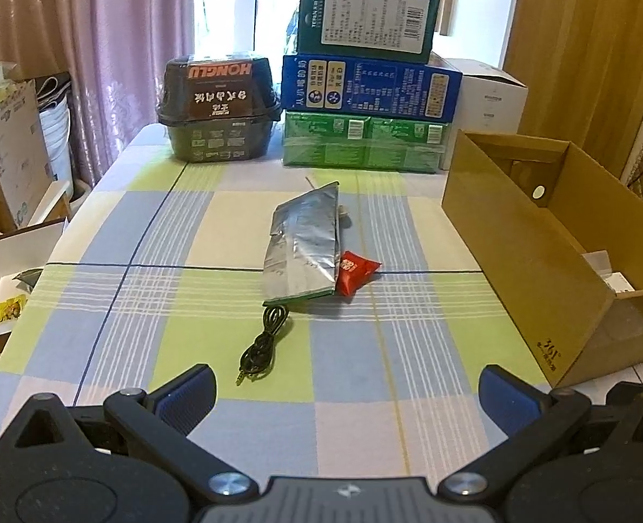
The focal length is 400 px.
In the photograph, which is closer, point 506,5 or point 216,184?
point 216,184

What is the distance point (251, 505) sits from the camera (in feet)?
0.179

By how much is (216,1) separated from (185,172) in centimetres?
127.4

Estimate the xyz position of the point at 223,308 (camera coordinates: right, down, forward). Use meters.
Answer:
(-0.102, 0.048, 0.411)

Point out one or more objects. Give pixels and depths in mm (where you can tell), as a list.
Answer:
- checked tablecloth [140,304]: 404 mm
- coiled black cable [262,345]
- open cardboard box [514,261]: 403 mm
- small red packet [354,272]: 440 mm
- silver foil pouch [305,244]: 427 mm
- dark noodle tub [219,112]: 583 mm

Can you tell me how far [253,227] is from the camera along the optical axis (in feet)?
1.720

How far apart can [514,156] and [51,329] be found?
25.35 inches

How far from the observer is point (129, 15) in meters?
1.232

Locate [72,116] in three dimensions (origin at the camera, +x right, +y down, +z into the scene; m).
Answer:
(-1.045, -0.603, 1.372)

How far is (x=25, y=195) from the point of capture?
1017 millimetres

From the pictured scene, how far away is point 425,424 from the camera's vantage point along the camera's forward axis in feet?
1.034

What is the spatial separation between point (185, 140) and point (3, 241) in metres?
0.560

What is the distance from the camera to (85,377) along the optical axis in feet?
1.062

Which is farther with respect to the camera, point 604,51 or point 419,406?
point 604,51

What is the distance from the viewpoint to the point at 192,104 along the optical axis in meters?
0.568

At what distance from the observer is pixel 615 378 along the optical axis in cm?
34.4

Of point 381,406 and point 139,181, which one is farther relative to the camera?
point 139,181

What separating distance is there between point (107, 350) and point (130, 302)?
67 millimetres
